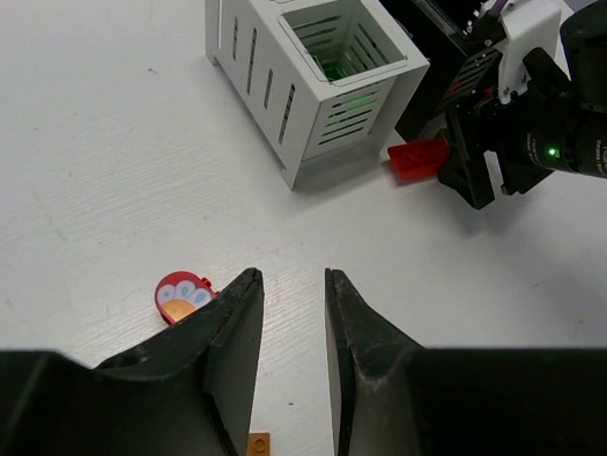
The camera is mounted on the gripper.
1. Depth-wise, how much farther is the spot at (423, 181) than the spot at (183, 221)? (in mm)
63 millimetres
2. Is the spot at (290, 97) further back in the scene than the spot at (104, 447)?
yes
3. For the log: distance between the spot at (183, 221) and the spot at (397, 198)? (in mm)
209 millimetres
4. What's the spatial distance between the spot at (423, 181) and the spot at (123, 156)? (in mm)
297 millimetres
5. What depth would a depth sensor at the camera report for the spot at (397, 198)? (in mm)
456 millimetres
6. From the camera, how far is the spot at (51, 2)? (in mm)
485 millimetres
